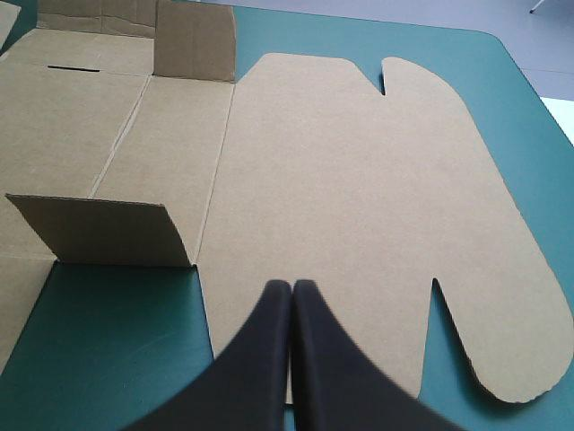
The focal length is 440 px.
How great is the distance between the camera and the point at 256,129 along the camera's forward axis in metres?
0.466

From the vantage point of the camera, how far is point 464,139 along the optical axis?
0.493 meters

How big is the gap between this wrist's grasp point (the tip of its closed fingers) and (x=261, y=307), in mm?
24

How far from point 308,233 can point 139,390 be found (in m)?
0.170

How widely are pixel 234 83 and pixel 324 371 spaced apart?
485 millimetres

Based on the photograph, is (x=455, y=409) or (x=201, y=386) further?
(x=455, y=409)

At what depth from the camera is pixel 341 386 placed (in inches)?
2.82

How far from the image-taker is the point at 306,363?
8.1cm

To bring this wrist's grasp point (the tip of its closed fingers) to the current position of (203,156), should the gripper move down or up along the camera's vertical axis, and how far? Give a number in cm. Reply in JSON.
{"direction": "up", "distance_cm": 6.9}

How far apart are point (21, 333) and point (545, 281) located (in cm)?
38.3

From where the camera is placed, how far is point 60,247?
0.304m

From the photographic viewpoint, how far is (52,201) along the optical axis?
0.258 metres

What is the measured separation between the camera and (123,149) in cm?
41.9

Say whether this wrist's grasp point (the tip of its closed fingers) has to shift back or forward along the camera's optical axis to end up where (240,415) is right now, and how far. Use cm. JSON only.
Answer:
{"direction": "back", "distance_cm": 6.0}

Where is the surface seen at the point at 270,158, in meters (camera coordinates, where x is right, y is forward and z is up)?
(-0.015, 0.434, 0.036)

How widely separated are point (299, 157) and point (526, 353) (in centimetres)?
24.9

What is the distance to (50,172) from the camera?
1.267 feet

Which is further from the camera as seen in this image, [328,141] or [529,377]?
[328,141]

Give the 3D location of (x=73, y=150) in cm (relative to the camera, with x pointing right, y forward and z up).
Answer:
(-19.6, 41.0, 4.1)

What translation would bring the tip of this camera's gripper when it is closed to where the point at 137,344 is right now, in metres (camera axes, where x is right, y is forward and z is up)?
(-0.096, 0.163, -0.063)

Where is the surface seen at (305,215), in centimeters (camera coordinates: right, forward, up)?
(1.7, 38.3, -1.8)

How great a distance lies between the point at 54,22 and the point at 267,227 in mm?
414

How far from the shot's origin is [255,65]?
0.566 metres

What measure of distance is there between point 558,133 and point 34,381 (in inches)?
22.15

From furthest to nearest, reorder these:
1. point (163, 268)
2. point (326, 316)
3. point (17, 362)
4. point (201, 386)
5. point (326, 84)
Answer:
point (326, 84)
point (163, 268)
point (17, 362)
point (326, 316)
point (201, 386)

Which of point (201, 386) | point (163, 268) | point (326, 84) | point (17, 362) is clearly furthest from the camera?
point (326, 84)

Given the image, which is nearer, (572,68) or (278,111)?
(278,111)
